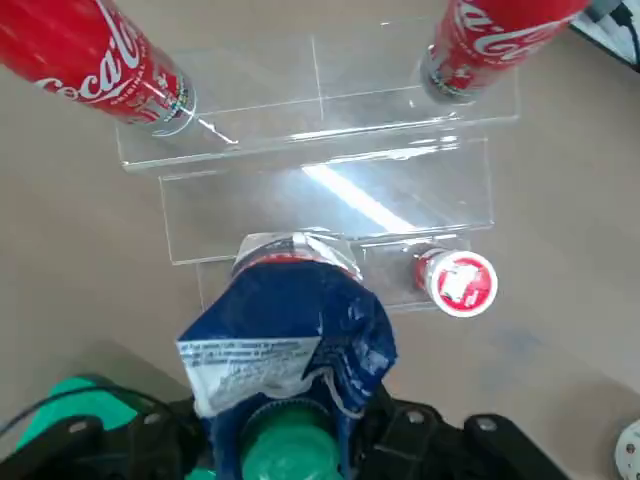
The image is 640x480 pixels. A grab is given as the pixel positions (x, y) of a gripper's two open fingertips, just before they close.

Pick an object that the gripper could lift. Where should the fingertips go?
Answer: [[430, 314], [474, 242]]

